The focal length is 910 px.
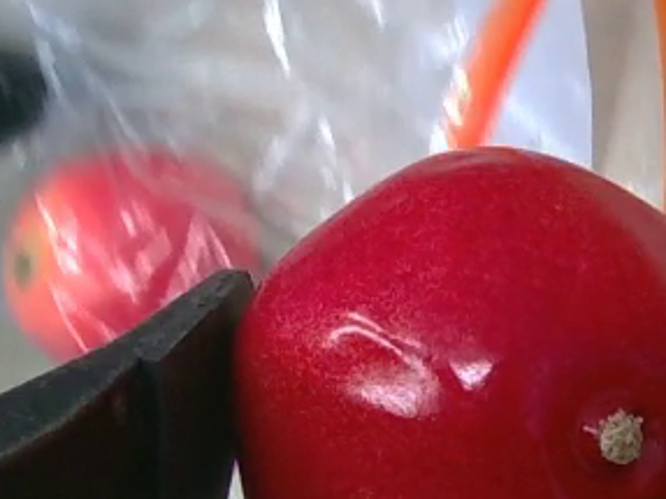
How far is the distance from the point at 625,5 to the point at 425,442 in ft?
0.650

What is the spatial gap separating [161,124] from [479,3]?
0.146 metres

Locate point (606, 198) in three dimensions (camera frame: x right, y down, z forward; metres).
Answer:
(0.036, -0.007, 0.118)

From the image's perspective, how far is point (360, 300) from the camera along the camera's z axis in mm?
112

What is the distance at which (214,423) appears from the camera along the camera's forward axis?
0.127 m

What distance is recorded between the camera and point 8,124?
0.343 metres

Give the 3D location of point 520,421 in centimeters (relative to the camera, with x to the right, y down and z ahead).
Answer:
(2.2, 2.0, 10.4)

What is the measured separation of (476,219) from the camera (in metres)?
0.113

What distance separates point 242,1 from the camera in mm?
349

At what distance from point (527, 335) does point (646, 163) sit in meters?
0.174

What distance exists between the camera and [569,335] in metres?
0.105

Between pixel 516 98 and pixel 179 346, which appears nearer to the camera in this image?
pixel 179 346

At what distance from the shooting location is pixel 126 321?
12.43 inches

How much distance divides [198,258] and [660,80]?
162 mm

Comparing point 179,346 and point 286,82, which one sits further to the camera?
point 286,82

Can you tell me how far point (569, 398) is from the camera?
10.5 cm

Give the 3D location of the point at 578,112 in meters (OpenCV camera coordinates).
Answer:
(0.076, -0.042, 0.272)

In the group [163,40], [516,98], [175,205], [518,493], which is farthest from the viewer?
[163,40]

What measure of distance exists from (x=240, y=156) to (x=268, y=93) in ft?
0.087

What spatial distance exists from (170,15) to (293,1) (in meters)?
0.060

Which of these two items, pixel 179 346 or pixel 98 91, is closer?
pixel 179 346

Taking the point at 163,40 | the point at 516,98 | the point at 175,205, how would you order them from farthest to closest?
1. the point at 163,40
2. the point at 175,205
3. the point at 516,98

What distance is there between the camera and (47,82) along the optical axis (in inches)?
13.69
